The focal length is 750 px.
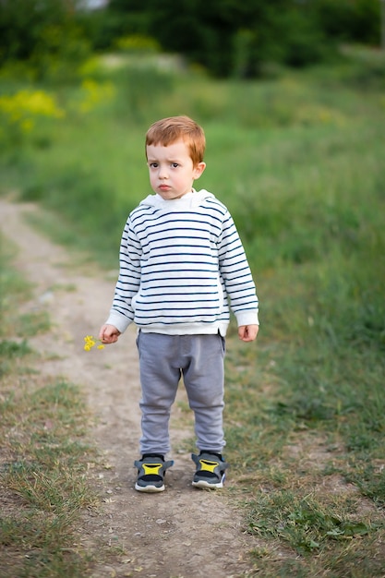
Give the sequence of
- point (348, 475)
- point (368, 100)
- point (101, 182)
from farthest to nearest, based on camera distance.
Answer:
point (368, 100), point (101, 182), point (348, 475)

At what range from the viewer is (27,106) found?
11914 mm

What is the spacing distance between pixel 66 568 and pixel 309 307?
9.06 feet

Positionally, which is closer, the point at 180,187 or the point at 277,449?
the point at 180,187

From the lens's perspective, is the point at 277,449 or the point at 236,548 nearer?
the point at 236,548

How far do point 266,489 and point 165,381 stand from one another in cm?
59

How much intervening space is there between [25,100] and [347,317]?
910 cm

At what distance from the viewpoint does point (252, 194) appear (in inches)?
261

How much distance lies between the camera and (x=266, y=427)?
138 inches

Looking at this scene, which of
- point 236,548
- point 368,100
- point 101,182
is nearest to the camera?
point 236,548

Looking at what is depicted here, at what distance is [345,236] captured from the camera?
5516 mm

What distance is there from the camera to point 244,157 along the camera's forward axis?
9.53 meters

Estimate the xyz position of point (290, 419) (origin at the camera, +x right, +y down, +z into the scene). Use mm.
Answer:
(467, 624, 3570)

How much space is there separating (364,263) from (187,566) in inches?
118

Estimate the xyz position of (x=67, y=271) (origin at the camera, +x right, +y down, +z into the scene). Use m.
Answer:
(-1.03, -0.14, 6.18)

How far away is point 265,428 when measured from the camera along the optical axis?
3502 mm

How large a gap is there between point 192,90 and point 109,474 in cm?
1386

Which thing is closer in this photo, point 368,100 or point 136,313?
point 136,313

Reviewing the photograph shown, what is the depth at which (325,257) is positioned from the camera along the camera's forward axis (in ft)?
17.6

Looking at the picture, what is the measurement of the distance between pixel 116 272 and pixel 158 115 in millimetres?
8329

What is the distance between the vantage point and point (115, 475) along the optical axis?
304 centimetres

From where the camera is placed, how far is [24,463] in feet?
9.80

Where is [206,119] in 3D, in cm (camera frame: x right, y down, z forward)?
(27, -325, 1433)
